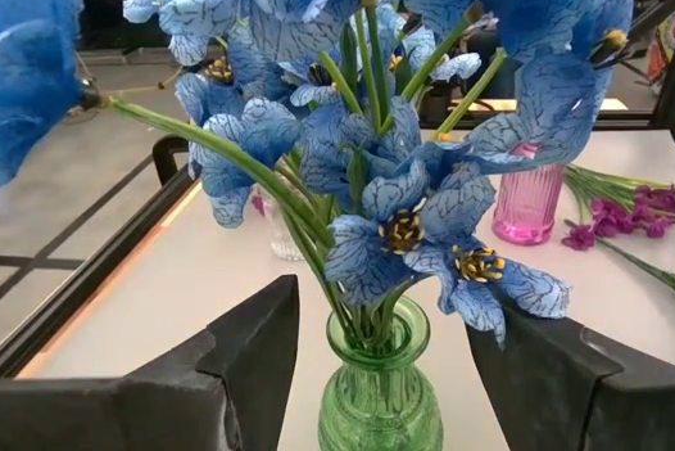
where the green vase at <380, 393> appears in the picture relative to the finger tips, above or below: below
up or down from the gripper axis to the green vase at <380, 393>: down
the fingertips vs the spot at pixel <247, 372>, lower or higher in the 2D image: higher
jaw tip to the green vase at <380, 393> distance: 12.0 centimetres
